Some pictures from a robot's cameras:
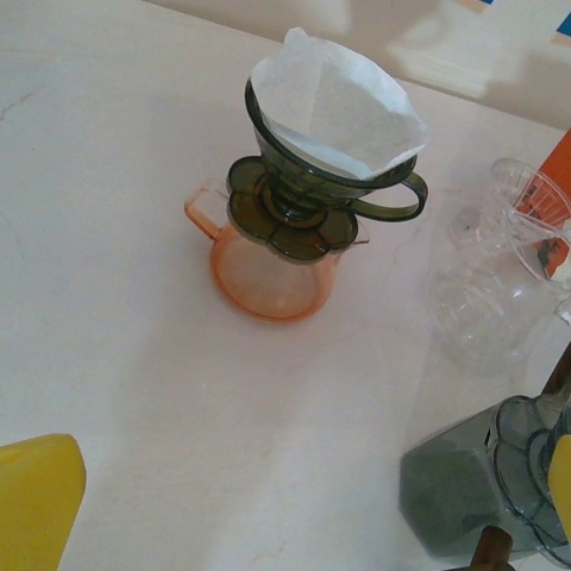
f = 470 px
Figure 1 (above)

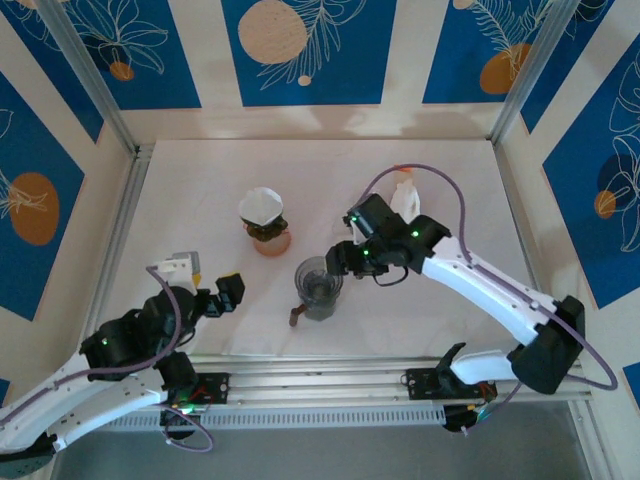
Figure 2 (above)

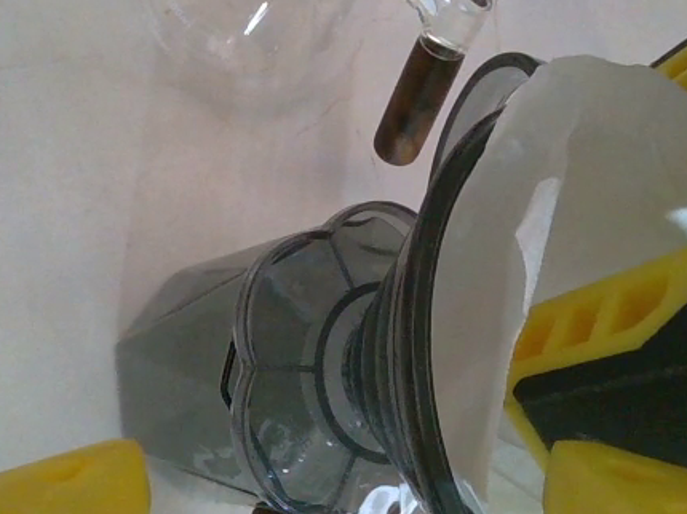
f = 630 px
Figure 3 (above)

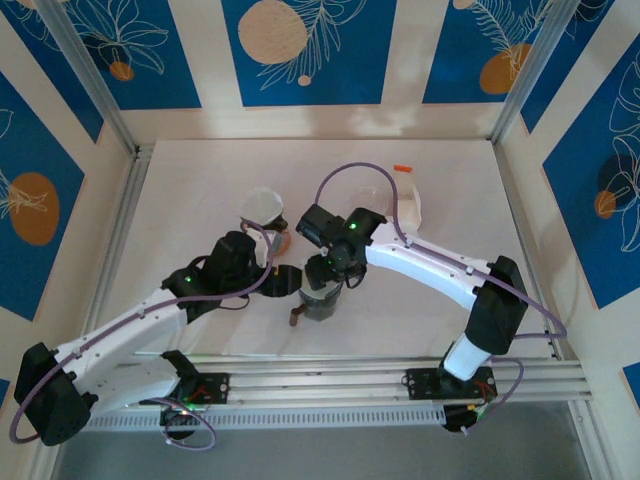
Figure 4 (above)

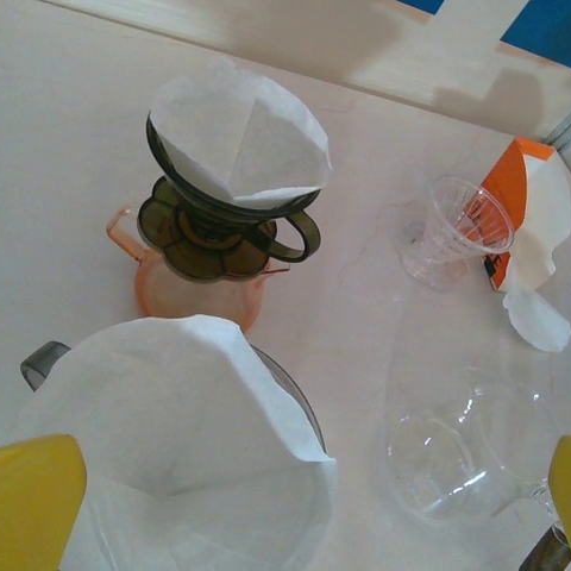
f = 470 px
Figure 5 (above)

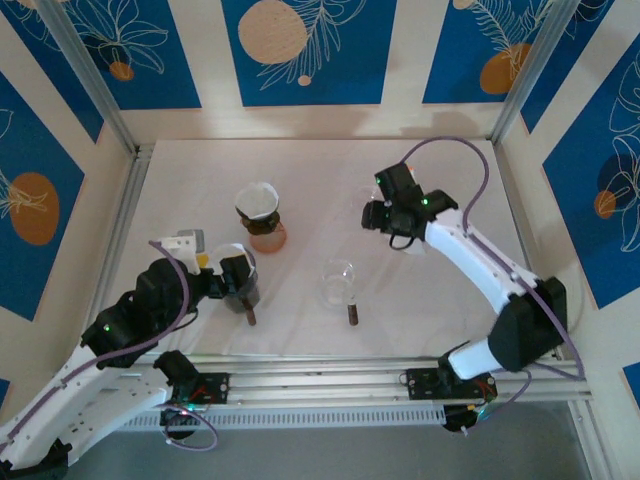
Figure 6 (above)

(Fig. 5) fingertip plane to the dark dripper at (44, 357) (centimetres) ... 6.8
